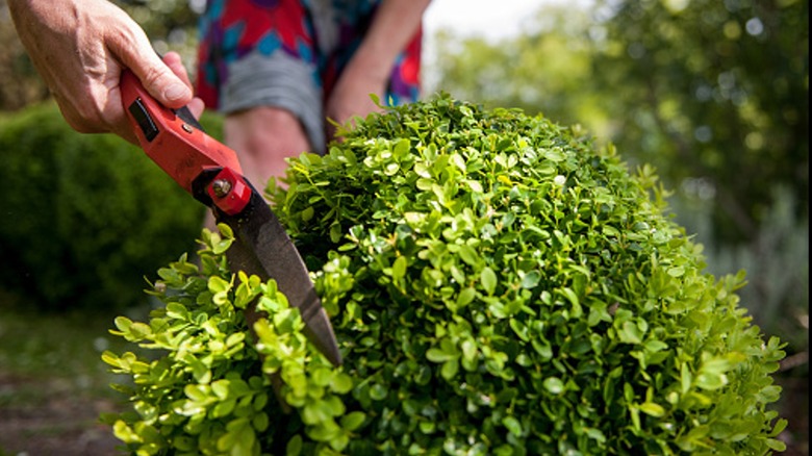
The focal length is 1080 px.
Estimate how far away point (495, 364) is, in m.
0.688
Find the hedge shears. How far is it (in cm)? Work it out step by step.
Pixel: (227, 205)
Edge pixels: (123, 72), (339, 363)
Span in the image = sqrt((339 - 123)^2 + (363 - 72)^2) = 362 px
Actual span: about 26.4 cm
Depth = focal length * actual span / span in the image = 1080 * 26.4 / 362 = 78.8 cm
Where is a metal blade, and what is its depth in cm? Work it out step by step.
Pixel: (279, 266)
Edge pixels: (242, 213), (339, 363)
Span in the image = sqrt((339 - 242)^2 + (363 - 213)^2) = 179 px
Actual span: about 12.6 cm
Depth = focal length * actual span / span in the image = 1080 * 12.6 / 179 = 76.0 cm
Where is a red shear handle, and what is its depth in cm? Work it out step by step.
Pixel: (183, 148)
Edge pixels: (121, 90), (245, 204)
Span in the image = sqrt((245 - 121)^2 + (204 - 90)^2) = 168 px
Actual span: about 12.7 cm
Depth = focal length * actual span / span in the image = 1080 * 12.7 / 168 = 81.6 cm
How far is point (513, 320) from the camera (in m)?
0.704
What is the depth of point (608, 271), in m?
0.749
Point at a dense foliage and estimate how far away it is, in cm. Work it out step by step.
Pixel: (457, 309)
Edge pixels: (113, 330), (738, 304)
Span in the image = sqrt((738 - 113)^2 + (330 - 304)^2) = 626 px
Actual span: about 42.1 cm
Depth = focal length * actual span / span in the image = 1080 * 42.1 / 626 = 72.6 cm
